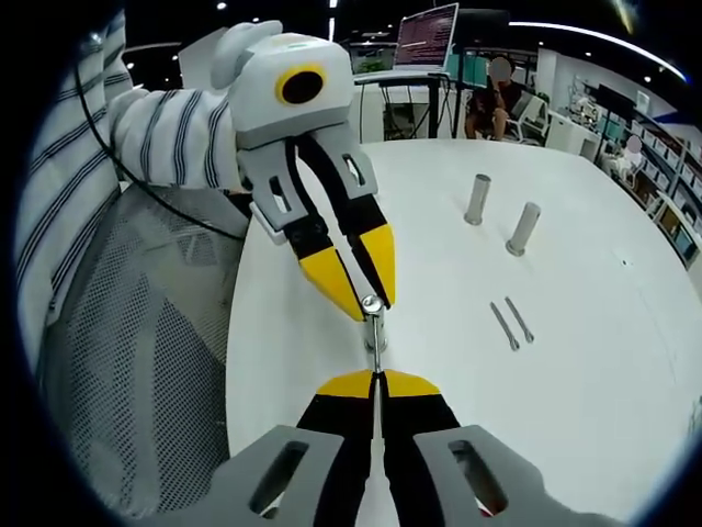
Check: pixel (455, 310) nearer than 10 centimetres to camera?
no
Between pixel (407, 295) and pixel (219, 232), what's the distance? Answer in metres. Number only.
0.247
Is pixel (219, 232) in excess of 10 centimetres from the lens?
yes
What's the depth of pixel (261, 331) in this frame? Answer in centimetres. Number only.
19.8
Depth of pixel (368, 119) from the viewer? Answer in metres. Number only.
1.577
